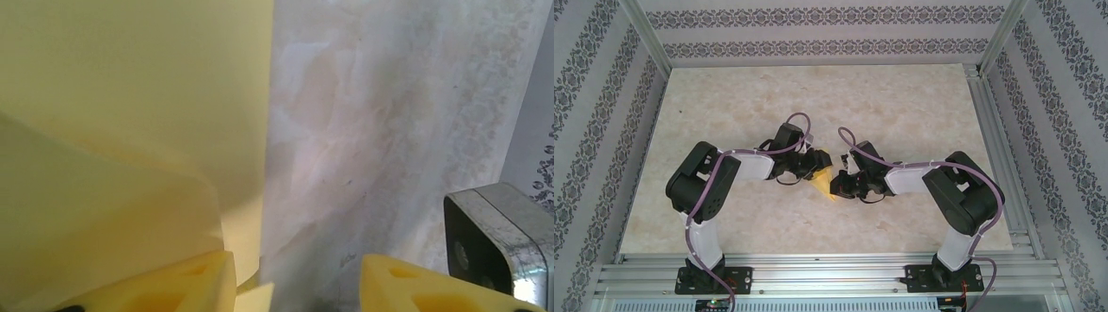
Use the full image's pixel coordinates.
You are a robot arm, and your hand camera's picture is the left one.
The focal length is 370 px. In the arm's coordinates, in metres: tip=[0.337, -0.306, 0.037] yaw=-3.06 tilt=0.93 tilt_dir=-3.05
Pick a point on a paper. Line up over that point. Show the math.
Paper: pixel (133, 47)
Where the gripper would land: (240, 237)
Gap right in the picture ≈ -0.020 m
Gap up in the picture ≈ 0.057 m
Picture right, in the arm's axes = (cos(yaw), sin(yaw)) = (cos(-3.06), sin(-3.06)) = (-0.997, -0.082)
Picture up, in the arm's axes = (-sin(yaw), cos(yaw)) = (0.082, -0.997)
Move = gap right × picture right + gap up × picture up = -0.020 × (-0.997, -0.082) + 0.057 × (0.082, -0.997) = (0.025, -0.055) m
New position = tip + move = (0.337, -0.306) + (0.025, -0.055) = (0.362, -0.361) m
Length of the move = √(0.025² + (-0.055)²) = 0.060 m
Lined up to begin with (within 0.02 m)? 0.060 ≥ 0.02, so no
